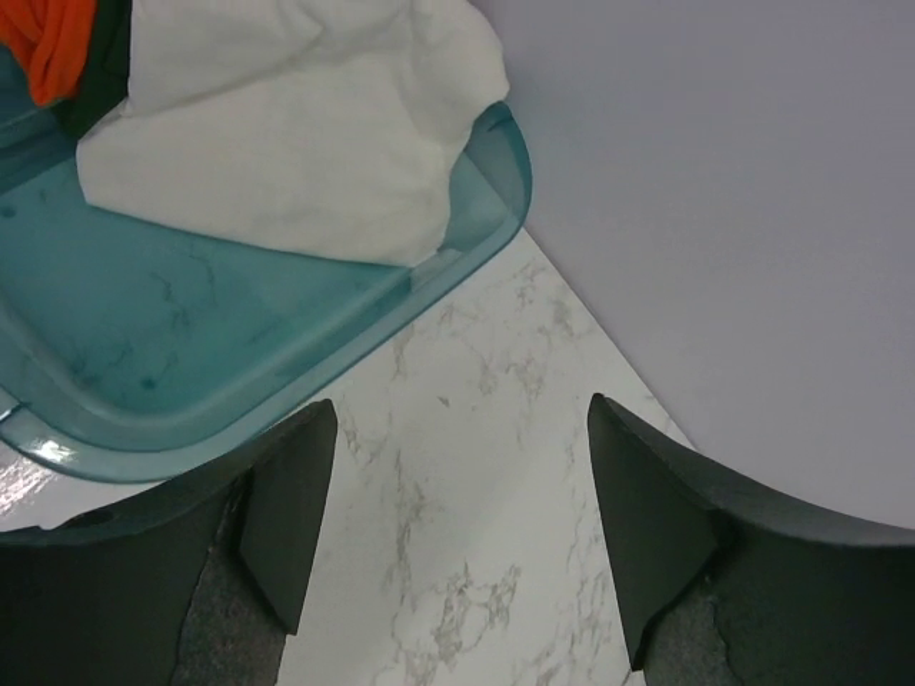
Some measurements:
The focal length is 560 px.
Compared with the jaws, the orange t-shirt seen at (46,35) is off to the left.
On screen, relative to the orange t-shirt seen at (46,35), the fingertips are lower.
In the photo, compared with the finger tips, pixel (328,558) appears lower.
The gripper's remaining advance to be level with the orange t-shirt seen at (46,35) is 0.216 metres.
